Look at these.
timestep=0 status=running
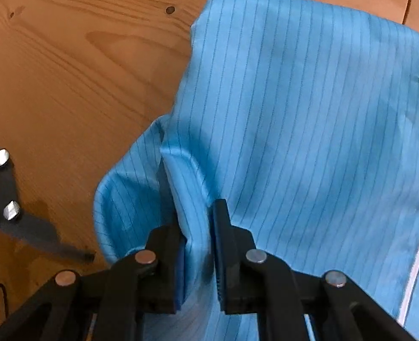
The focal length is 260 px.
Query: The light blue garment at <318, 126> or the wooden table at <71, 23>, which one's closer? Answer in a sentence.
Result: Looking at the wooden table at <71, 23> and the light blue garment at <318, 126>, what sits nearer the lens is the light blue garment.
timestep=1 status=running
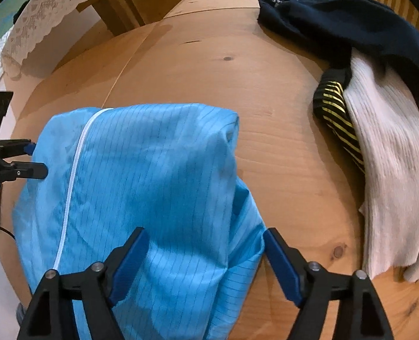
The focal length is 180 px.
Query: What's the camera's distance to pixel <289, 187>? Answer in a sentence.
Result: Measured from the camera, pixel <289, 187> is 127 mm away.
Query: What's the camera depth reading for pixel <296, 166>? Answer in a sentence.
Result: The distance between the camera and pixel <296, 166> comes out to 129 mm.
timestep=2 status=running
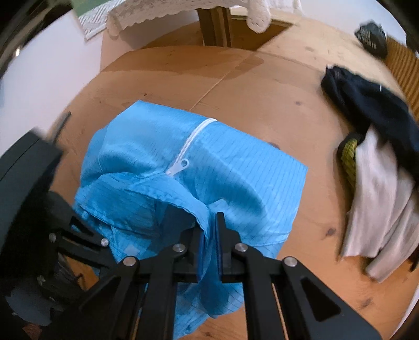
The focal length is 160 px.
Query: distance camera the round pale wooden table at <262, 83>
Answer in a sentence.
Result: The estimated depth of the round pale wooden table at <262, 83> from the camera is 314 mm.
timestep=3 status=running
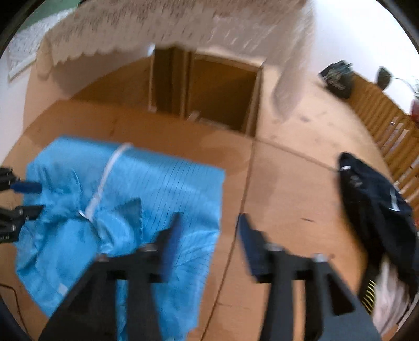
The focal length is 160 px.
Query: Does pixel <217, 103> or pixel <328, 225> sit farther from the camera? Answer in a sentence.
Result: Of pixel <217, 103> and pixel <328, 225>, the camera is farther from pixel <217, 103>.
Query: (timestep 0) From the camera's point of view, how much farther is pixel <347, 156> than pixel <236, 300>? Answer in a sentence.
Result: Pixel <347, 156> sits deeper in the scene than pixel <236, 300>, by 52 mm.
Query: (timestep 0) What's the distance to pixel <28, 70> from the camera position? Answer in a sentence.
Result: Relative to the camera, pixel <28, 70> sits at a depth of 163 mm.
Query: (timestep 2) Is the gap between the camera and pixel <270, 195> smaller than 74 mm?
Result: no
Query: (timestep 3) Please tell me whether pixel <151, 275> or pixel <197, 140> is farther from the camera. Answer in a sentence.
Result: Measured from the camera, the farther of pixel <151, 275> and pixel <197, 140> is pixel <197, 140>.
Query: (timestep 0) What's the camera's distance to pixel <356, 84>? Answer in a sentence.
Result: The camera depth at pixel <356, 84> is 119 mm.
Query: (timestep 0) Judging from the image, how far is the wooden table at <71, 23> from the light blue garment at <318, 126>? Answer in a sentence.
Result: Taking depth into account, the wooden table at <71, 23> and the light blue garment at <318, 126> are 182 mm apart.
